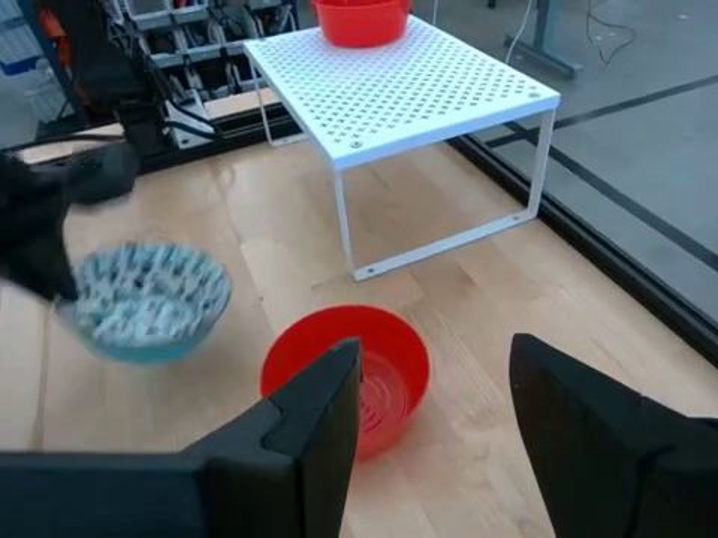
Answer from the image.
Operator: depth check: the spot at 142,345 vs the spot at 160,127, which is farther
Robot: spot at 160,127
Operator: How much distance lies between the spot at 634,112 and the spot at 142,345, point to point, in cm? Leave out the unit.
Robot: 270.7
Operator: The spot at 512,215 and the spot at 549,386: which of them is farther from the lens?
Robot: spot at 512,215
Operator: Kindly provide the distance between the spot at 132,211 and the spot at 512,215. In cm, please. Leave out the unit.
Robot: 44.6
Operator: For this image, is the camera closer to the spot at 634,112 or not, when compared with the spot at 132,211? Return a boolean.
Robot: False
